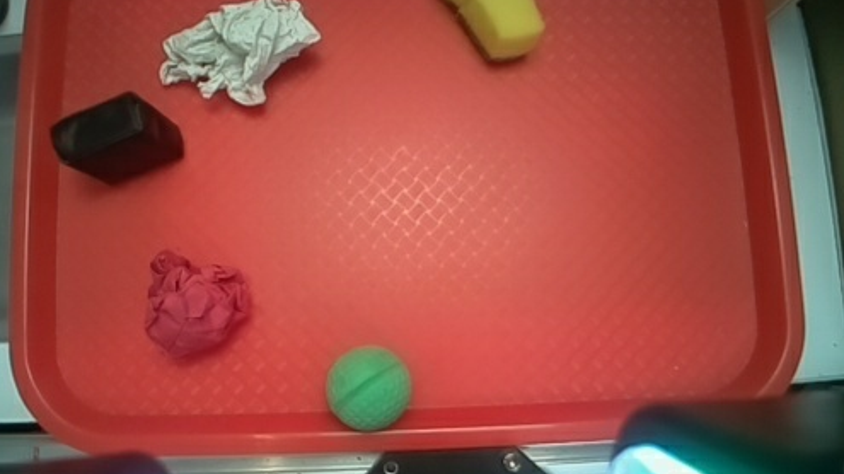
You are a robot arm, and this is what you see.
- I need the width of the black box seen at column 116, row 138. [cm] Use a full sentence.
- The width of the black box seen at column 116, row 138 is 5.3 cm.
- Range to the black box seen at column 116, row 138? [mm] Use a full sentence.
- The range from the camera to the black box seen at column 116, row 138 is 256 mm.
